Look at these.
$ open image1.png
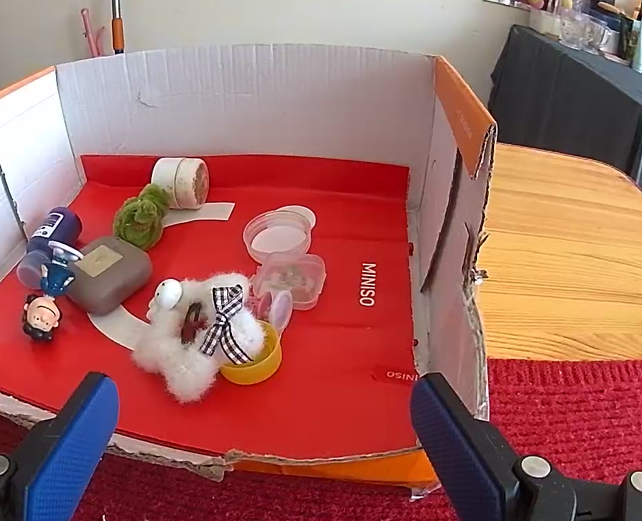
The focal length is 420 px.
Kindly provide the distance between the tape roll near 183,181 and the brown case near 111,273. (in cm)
8.3 centimetres
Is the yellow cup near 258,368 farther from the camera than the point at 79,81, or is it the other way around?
The point at 79,81
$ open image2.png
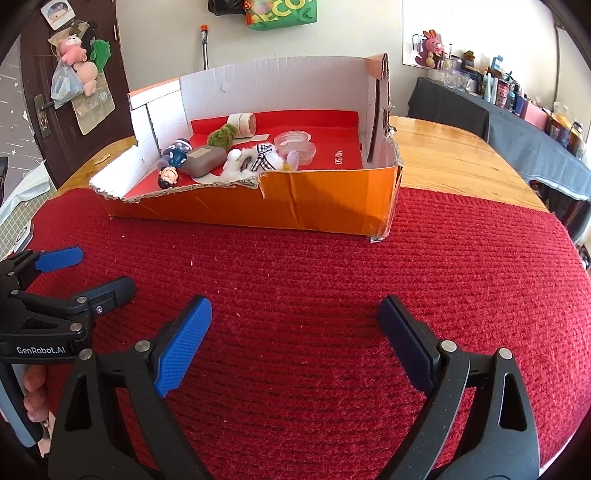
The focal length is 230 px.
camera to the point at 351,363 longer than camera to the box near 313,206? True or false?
False
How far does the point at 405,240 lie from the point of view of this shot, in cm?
14.5 centimetres
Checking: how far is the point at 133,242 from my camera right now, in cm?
16.3 centimetres
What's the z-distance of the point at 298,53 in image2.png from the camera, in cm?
90.8 centimetres
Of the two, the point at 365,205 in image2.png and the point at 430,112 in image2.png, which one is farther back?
The point at 430,112 in image2.png
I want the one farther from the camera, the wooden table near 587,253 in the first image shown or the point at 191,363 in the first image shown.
The wooden table near 587,253 in the first image shown
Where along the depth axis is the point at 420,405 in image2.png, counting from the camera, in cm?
7.2 centimetres
